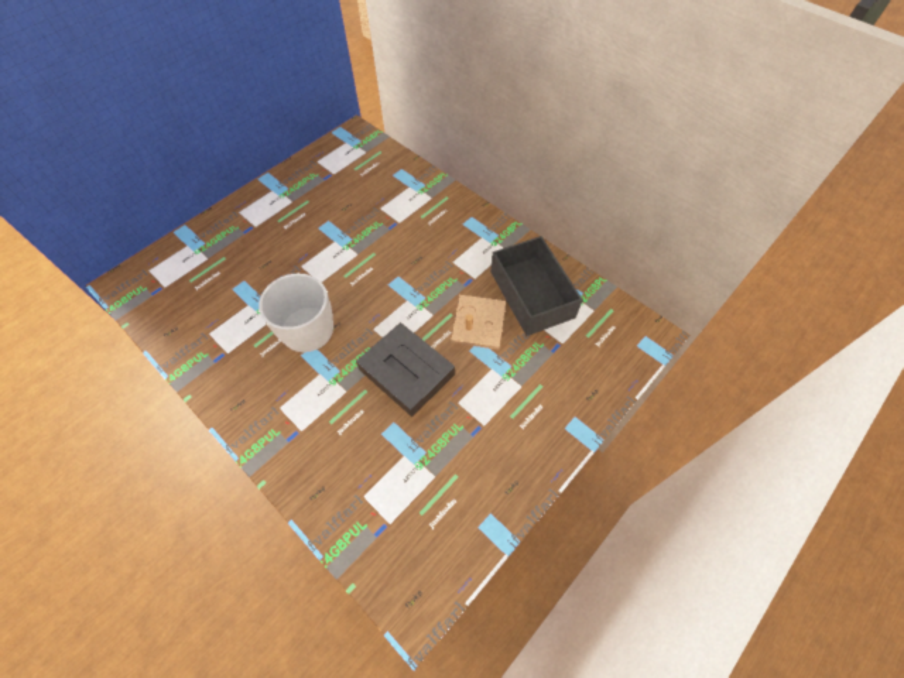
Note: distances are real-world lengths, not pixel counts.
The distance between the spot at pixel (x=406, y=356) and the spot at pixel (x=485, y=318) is 17.1 cm.
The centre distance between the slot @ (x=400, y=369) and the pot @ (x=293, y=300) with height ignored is 21.0 cm.
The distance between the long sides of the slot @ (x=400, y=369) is 2.0 cm.
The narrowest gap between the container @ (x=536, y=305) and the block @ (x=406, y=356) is 15.4 cm.
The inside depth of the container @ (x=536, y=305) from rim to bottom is 5.8 cm.
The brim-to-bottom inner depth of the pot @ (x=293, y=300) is 9.0 cm.
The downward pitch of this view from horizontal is 60 degrees.
